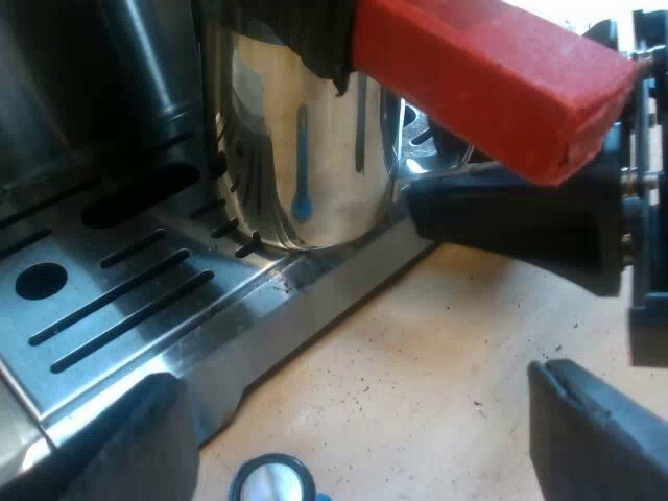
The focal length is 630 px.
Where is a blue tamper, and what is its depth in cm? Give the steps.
Location: (271, 482)
Endpoints: (234, 476), (312, 476)
Size in the image = 312 − 234 = 78 px
Physical size ≈ 2.3 cm
Depth = focal length × physical size / size in the image = 630 × 2.3 / 78 = 18.6 cm
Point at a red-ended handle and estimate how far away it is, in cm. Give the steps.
Location: (491, 84)
Endpoints: (355, 19), (607, 131)
Size in the image = √((607 − 355)² + (131 − 19)²) = 276 px
Physical size ≈ 4.8 cm
Depth = focal length × physical size / size in the image = 630 × 4.8 / 276 = 11.0 cm
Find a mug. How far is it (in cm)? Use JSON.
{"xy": [313, 157], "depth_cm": 22.0}
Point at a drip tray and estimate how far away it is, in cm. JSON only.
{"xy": [115, 303], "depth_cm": 23.6}
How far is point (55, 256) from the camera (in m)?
0.249
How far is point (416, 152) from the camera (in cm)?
30.3
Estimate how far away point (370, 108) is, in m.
0.212
